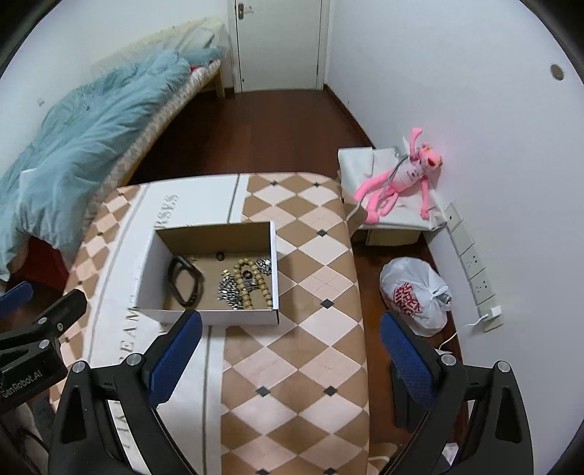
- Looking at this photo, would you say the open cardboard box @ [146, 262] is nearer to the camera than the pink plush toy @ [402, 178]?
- yes
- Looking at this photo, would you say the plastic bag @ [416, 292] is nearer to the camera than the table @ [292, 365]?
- no
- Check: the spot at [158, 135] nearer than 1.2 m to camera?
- yes
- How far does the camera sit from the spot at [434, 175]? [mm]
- 688 mm
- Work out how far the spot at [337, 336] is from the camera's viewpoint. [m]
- 0.279 m
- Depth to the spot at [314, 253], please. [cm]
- 35.0 cm
